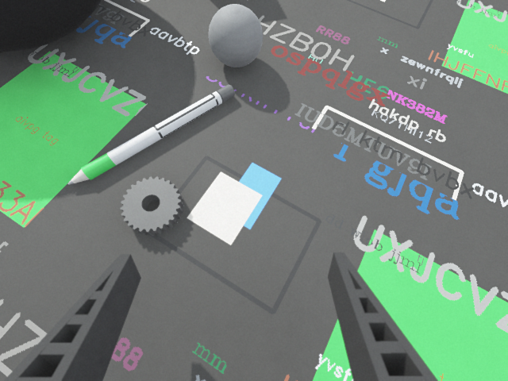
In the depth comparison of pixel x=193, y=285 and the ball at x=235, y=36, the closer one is pixel x=193, y=285.
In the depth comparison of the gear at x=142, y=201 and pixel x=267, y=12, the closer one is the gear at x=142, y=201.
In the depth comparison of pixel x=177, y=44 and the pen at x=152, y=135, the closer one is the pen at x=152, y=135.
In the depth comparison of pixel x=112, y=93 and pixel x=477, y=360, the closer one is pixel x=477, y=360.
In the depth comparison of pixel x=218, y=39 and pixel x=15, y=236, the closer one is pixel x=15, y=236.
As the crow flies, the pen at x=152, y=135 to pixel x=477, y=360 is 22.3 cm.
